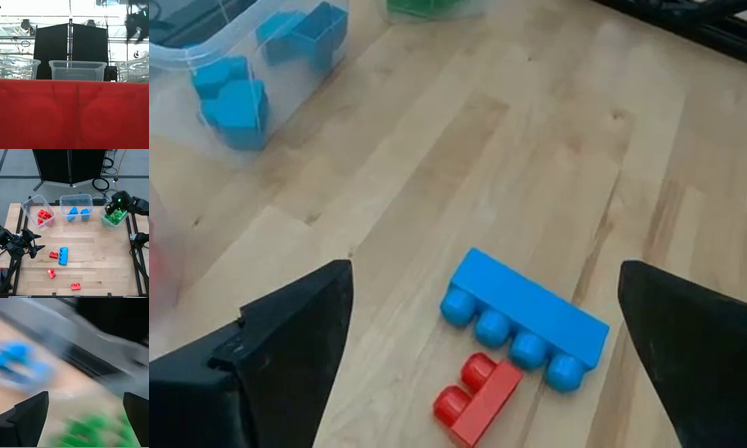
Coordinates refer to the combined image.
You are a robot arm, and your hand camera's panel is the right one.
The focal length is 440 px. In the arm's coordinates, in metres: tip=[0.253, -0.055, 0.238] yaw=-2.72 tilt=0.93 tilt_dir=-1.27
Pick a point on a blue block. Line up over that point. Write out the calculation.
Blue block: at (525, 316)
Spot straight below the gripper: (397, 421)
Gap right in the picture ≈ 0.094 m
Gap up in the picture ≈ 0.074 m
Picture right, in the arm's axes = (cos(yaw), sin(yaw)) = (cos(-2.72), sin(-2.72)) = (-0.912, -0.409)
Picture up, in the arm's axes = (-sin(yaw), cos(yaw)) = (0.409, -0.912)
Move = gap right × picture right + gap up × picture up = 0.094 × (-0.912, -0.409) + 0.074 × (0.409, -0.912) = (-0.055, -0.106) m
Target = tip + move = (0.253, -0.055) + (-0.055, -0.106) = (0.198, -0.161) m
Length of the move = √((-0.055)² + (-0.106)²) = 0.119 m
Lined up to begin with (within 0.02 m)? 0.119 ≥ 0.02, so no
